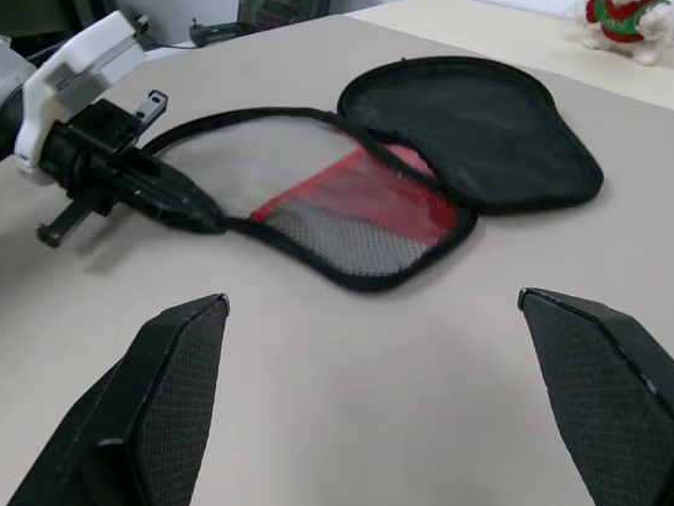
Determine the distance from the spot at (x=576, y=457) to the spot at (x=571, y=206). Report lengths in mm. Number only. 277
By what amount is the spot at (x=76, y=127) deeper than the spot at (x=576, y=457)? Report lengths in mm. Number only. 193
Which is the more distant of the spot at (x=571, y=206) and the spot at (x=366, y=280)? spot at (x=571, y=206)
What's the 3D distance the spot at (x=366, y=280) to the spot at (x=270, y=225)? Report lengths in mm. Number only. 77
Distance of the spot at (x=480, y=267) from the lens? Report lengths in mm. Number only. 281
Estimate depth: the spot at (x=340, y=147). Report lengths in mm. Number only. 390
